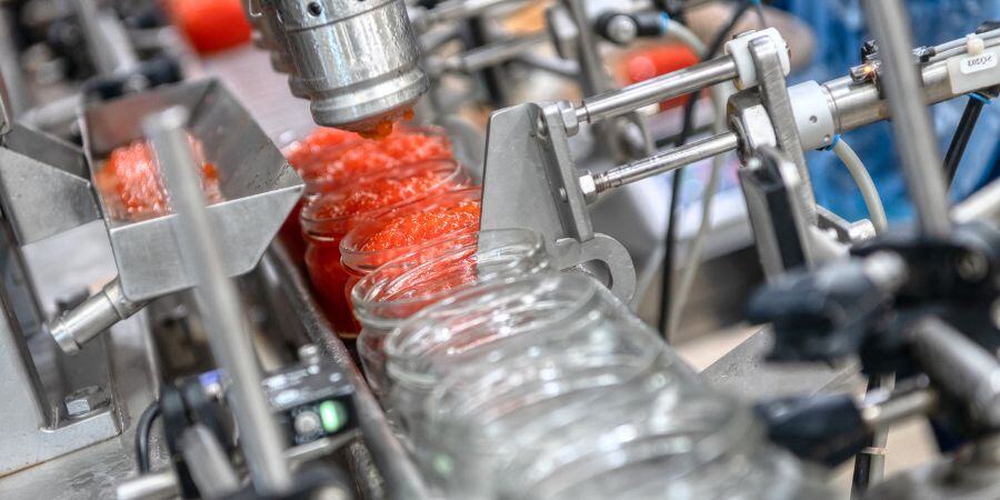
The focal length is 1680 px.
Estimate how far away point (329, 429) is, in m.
0.580
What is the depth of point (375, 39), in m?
0.659
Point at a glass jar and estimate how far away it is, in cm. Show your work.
Location: (491, 333)
Endpoints: (387, 373), (607, 289)
Size in pixels = √((607 - 387)² + (373 - 289)²) = 235 px
Real size ≈ 8.2 cm
Distance from the camera = focal length · real size / size in pixels = 1680 · 8.2 / 235 = 58.6 cm
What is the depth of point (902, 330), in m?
0.537
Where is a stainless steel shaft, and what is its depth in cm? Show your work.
Location: (657, 90)
Endpoints: (577, 116), (736, 66)
Size in pixels = √((736 - 577)² + (116 - 66)²) = 167 px
Real size ≈ 6.6 cm
Distance from the camera = focal length · real size / size in pixels = 1680 · 6.6 / 167 = 66.4 cm
